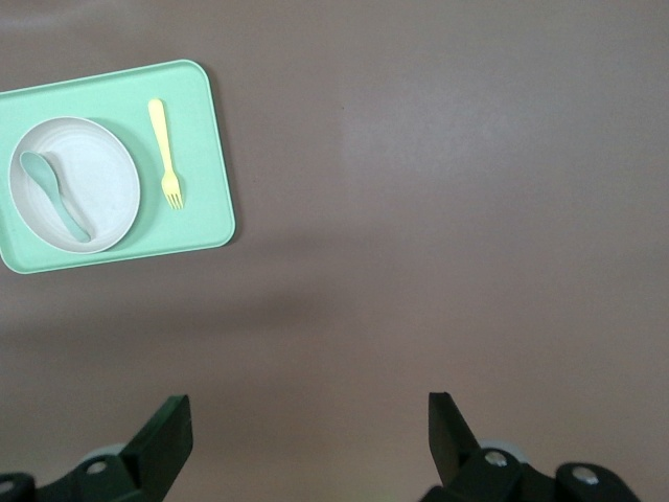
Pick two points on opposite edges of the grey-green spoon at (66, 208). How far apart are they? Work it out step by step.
Actual span: about 15.1 cm
Edges: (26, 152), (89, 240)
Span in the image = sqrt((89 - 26)^2 + (240 - 152)^2) = 108 px
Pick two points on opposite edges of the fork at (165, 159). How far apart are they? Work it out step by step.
Actual span: about 15.7 cm
Edges: (153, 98), (175, 208)
Span in the image = sqrt((175 - 153)^2 + (208 - 98)^2) = 112 px
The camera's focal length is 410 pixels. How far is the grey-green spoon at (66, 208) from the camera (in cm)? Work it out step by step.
Distance = focal length * actual span / span in the image = 410 * 15.1 / 108 = 57.3 cm
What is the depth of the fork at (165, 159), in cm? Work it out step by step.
Distance = focal length * actual span / span in the image = 410 * 15.7 / 112 = 57.5 cm
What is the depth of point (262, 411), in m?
0.657
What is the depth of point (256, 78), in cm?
56.2
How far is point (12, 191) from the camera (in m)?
0.595
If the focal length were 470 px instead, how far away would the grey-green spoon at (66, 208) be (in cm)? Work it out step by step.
Distance = focal length * actual span / span in the image = 470 * 15.1 / 108 = 65.7 cm
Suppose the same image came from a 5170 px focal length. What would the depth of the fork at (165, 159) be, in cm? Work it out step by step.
Distance = focal length * actual span / span in the image = 5170 * 15.7 / 112 = 724.7 cm
